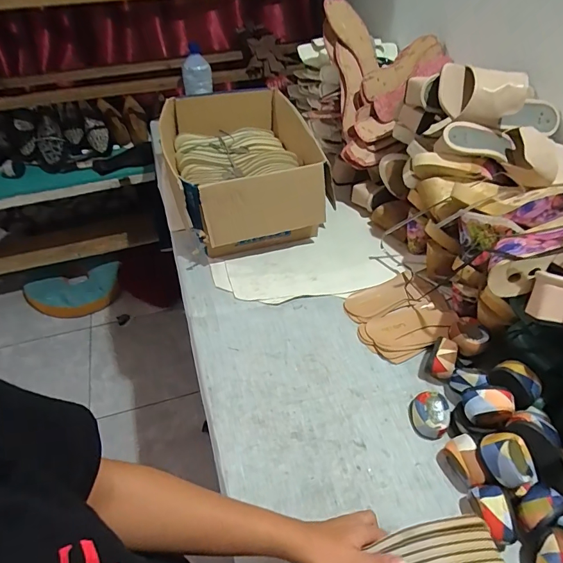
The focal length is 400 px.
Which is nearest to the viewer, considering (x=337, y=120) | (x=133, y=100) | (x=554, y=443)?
(x=554, y=443)

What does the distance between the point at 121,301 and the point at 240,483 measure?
4.120 ft

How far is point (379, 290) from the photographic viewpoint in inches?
29.51

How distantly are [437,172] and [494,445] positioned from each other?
0.432m

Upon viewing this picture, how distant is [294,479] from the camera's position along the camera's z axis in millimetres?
541

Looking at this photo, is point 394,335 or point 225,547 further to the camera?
point 394,335

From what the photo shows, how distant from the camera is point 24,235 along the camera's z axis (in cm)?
170.0

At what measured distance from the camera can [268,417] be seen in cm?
59.2

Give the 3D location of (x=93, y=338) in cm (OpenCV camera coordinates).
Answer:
(-71.8, 21.7, 152.9)

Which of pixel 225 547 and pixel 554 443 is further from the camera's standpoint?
pixel 554 443

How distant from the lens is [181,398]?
1.404 meters

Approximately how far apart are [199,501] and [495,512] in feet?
1.142

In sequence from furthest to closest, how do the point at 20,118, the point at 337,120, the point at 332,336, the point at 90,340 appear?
the point at 90,340
the point at 20,118
the point at 337,120
the point at 332,336

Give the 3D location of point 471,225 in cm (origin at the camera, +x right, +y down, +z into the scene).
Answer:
(28.7, -8.5, 60.5)

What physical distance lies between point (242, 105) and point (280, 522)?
2.673 ft

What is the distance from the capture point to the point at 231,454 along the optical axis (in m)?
0.557

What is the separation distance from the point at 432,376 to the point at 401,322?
0.354 ft

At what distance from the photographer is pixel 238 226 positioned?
2.417ft

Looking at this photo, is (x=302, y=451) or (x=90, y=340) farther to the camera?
(x=90, y=340)

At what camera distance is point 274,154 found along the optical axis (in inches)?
34.96

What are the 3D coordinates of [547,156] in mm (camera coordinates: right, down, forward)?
(416, -195, 628)

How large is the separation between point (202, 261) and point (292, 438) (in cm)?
38.7

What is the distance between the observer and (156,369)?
4.875ft
